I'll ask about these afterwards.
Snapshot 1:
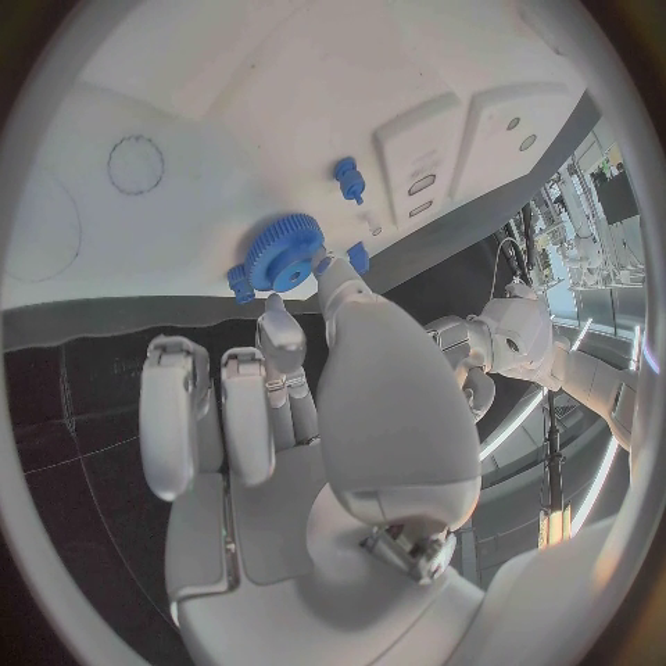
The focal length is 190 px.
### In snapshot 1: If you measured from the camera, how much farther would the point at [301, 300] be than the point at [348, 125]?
About 9.2 inches.

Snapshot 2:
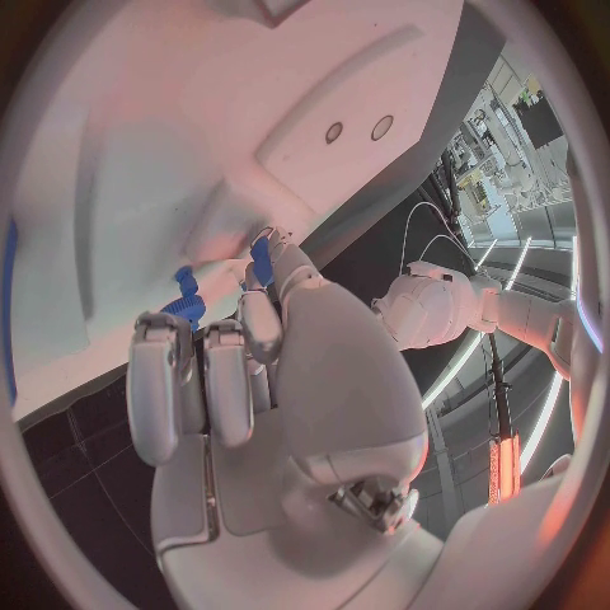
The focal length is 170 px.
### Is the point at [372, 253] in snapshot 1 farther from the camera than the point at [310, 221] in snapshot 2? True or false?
True.

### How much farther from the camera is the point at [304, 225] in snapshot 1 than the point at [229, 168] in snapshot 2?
1.6 inches.

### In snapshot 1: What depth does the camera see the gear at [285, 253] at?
About 4.5 inches.

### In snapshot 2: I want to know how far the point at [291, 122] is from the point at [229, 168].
About 1.4 inches.

